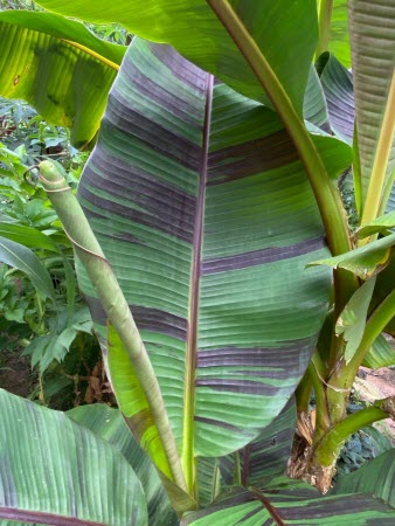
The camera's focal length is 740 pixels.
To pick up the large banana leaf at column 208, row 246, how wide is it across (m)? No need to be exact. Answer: 0.5 m
